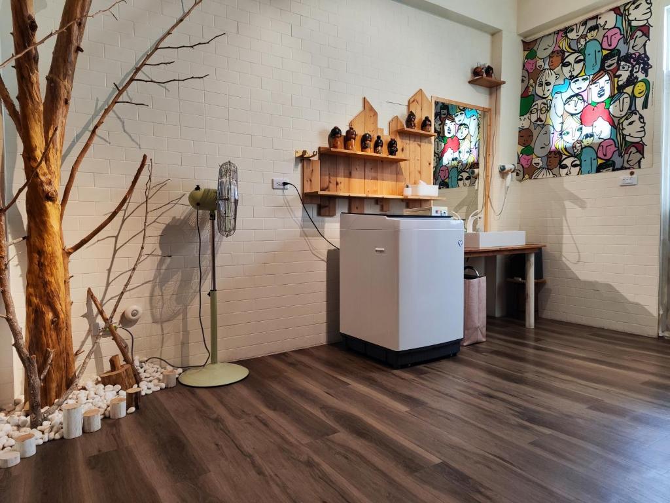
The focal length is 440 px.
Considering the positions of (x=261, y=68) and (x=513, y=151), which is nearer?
(x=261, y=68)

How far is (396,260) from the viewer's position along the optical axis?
286 cm

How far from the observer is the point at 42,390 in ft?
7.20

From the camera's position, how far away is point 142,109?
9.05ft

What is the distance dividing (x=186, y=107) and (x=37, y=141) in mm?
991

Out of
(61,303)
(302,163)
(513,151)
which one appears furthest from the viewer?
(513,151)

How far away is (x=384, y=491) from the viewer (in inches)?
61.9

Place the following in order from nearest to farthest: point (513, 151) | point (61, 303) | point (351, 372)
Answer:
point (61, 303) < point (351, 372) < point (513, 151)

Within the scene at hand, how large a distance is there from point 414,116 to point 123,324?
2.86 m

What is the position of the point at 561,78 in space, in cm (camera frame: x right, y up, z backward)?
(226, 172, -434)

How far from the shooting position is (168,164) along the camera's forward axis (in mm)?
2861

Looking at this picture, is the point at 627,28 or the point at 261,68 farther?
the point at 627,28

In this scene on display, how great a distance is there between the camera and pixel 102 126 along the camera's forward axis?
104 inches

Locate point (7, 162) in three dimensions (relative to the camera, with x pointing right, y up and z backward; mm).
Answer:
(-1785, 487, -2373)

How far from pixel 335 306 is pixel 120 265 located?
5.49 ft

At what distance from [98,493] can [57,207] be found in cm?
141

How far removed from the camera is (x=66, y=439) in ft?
6.57

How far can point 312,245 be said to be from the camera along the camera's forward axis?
11.5 feet

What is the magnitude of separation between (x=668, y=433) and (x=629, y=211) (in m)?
2.47

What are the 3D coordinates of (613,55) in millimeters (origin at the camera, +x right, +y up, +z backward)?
(2524, 1777, -3947)

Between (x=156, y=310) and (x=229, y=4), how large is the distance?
2163 millimetres

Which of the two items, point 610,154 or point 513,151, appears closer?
point 610,154

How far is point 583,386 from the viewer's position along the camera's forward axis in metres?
2.61
